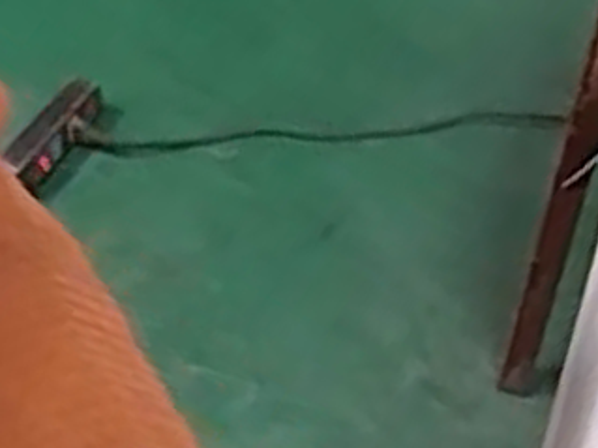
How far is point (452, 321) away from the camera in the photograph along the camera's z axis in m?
1.515

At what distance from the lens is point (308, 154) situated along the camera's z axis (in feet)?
5.648

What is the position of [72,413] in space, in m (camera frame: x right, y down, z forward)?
(-0.036, 0.030, 0.219)

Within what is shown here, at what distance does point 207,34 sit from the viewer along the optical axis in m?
2.133

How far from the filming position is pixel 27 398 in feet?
0.727

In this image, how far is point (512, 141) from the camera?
172.3 centimetres

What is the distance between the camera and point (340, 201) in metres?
1.659

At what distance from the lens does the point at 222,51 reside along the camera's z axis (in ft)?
6.964

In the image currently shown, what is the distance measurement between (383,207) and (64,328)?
1.431 metres

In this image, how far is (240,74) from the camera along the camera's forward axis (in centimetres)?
212.6

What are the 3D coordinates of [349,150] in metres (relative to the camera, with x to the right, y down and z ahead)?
(0.065, -0.093, 1.737)

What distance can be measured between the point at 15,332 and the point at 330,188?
1.460 metres

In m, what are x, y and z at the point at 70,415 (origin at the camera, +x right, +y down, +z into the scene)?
(-0.036, 0.031, 0.219)

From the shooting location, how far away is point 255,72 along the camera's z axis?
2.113 meters
